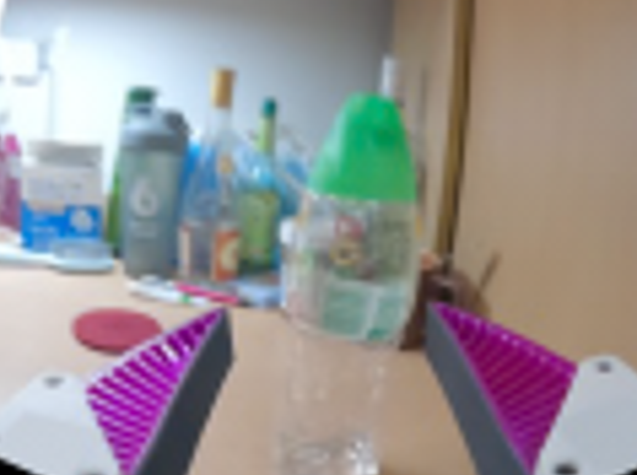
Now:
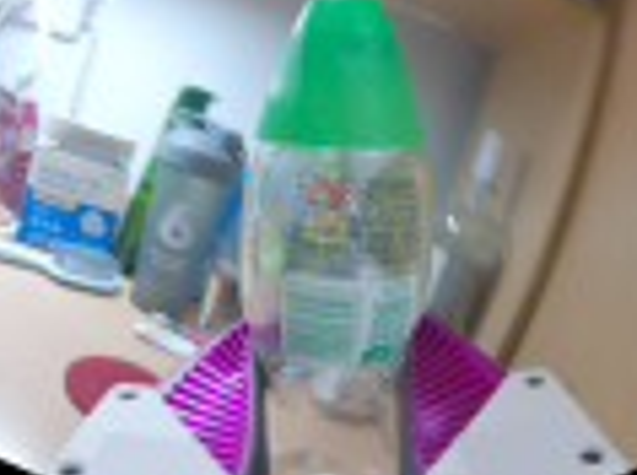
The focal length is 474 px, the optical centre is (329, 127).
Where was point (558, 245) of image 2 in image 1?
[464, 138]
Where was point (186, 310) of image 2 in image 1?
[169, 270]
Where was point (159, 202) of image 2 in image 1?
[126, 181]
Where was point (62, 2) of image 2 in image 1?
[18, 51]
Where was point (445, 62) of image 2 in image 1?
[358, 15]
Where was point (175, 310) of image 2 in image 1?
[160, 270]
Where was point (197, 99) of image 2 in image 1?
[143, 95]
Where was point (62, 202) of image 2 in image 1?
[53, 208]
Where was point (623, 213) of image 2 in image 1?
[501, 93]
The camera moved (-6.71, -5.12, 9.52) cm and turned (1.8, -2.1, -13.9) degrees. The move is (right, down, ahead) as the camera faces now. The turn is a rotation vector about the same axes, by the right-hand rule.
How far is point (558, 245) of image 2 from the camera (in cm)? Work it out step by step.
Match in image 1: (464, 138)
Lens distortion: too large to triangulate
Depth: about 42.9 cm
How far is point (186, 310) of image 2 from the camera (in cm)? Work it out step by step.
Match in image 1: (169, 270)
Lens distortion: too large to triangulate
Depth: about 47.4 cm
